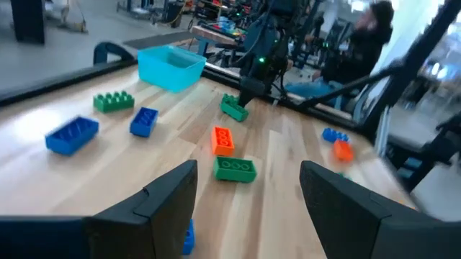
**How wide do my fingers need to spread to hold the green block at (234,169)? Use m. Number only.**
0.037

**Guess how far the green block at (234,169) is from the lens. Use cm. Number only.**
36.1

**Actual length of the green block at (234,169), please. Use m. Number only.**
0.068

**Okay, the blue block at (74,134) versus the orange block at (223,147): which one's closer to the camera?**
blue block

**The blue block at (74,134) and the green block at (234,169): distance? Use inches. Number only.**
9.0

